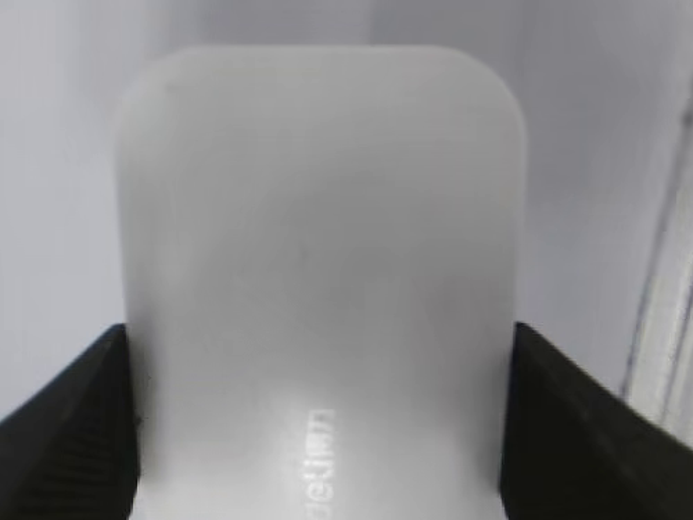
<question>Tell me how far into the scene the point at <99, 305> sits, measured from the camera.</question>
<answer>0.207 meters</answer>
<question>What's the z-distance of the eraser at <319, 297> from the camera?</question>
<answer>0.111 meters</answer>
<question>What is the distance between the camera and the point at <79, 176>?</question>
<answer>0.195 meters</answer>
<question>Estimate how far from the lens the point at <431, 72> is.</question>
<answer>0.103 meters</answer>
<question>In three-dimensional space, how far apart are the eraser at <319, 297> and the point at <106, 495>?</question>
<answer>0.042 meters</answer>
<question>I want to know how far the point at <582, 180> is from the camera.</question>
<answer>0.198 meters</answer>
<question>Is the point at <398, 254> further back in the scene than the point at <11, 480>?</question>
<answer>Yep</answer>
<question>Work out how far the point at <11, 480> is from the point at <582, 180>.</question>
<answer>0.169 meters</answer>
